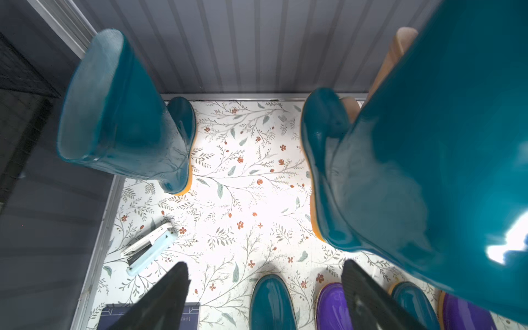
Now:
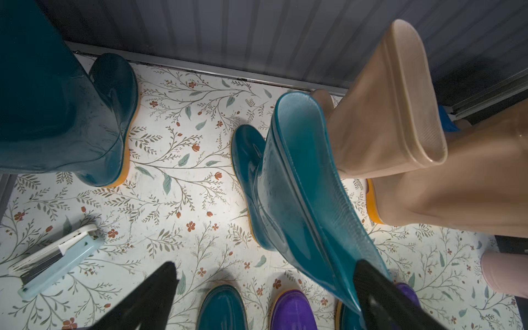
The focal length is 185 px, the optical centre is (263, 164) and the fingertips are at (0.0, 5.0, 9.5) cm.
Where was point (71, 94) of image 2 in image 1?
[162, 125]
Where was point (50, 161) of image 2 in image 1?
[149, 172]
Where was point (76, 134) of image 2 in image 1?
[165, 153]
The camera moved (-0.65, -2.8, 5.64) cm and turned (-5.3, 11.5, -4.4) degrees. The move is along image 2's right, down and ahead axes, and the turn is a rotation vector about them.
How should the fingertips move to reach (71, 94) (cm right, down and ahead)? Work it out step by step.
Match in image 1: (162, 125)
Lens distortion: small
Without the rotation = (162, 125) rotated by (5.3, -11.5, 4.4) degrees = (108, 89)
Parallax in x = 108 - 71 = 37 px
Pixels from centre = 108 - 263 = -155 px
Depth = (focal length * move right - pixels from centre * move ahead) / parallax = (185 * (-0.65) - (-155) * 5.64) / 37 = (-120.25 - (-874.2)) / 37 = 753.95 / 37 = 20.4 cm
Right of the camera ~ -21.2 cm
Down from the camera ~ -7.2 cm
Offset = (right, down, depth) - fingertips = (-21.2, -7.2, 20.4) - (0.0, 5.0, 9.5) = (-21.2, -12.2, 10.9) cm
Would the fingertips close on that exact spot? no
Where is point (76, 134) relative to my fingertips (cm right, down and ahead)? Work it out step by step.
Match in image 1: (165, 153)
Lens distortion: small
Without the rotation = (165, 153) rotated by (5.3, -11.5, 4.4) degrees = (111, 122)
Parallax in x = 111 - 76 = 35 px
Pixels from centre = 111 - 263 = -152 px
Depth = (focal length * move right - pixels from centre * move ahead) / parallax = (185 * (-0.65) - (-152) * 5.64) / 35 = (-120.25 - (-857.28)) / 35 = 737.03 / 35 = 21.1 cm
Right of the camera ~ -21.4 cm
Down from the camera ~ -3.2 cm
Offset = (right, down, depth) - fingertips = (-21.4, -3.2, 21.1) - (0.0, 5.0, 9.5) = (-21.4, -8.2, 11.6) cm
Would the fingertips close on that exact spot? no
